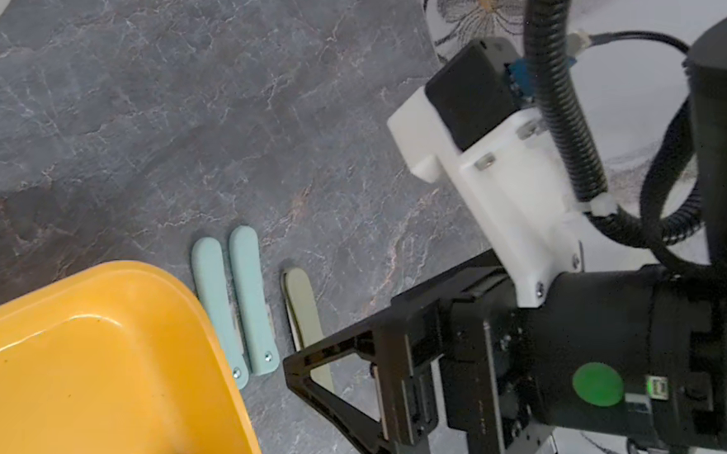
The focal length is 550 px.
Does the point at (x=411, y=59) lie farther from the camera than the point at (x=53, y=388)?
yep

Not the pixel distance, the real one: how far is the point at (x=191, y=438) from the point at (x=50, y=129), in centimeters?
19.1 centimeters

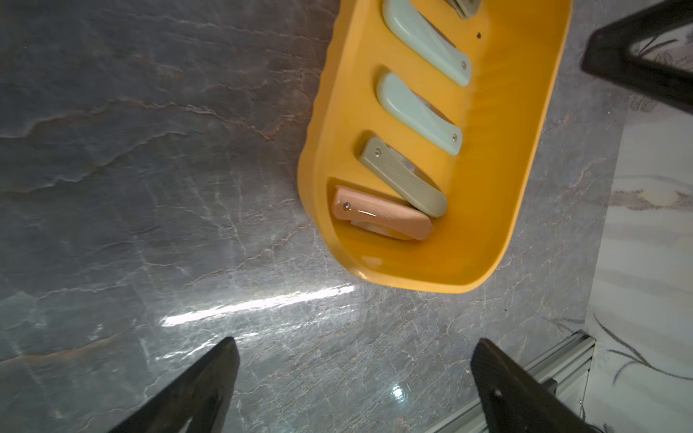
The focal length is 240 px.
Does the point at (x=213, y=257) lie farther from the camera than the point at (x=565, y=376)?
nope

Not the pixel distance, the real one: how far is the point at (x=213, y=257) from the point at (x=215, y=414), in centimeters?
8.1 centimeters

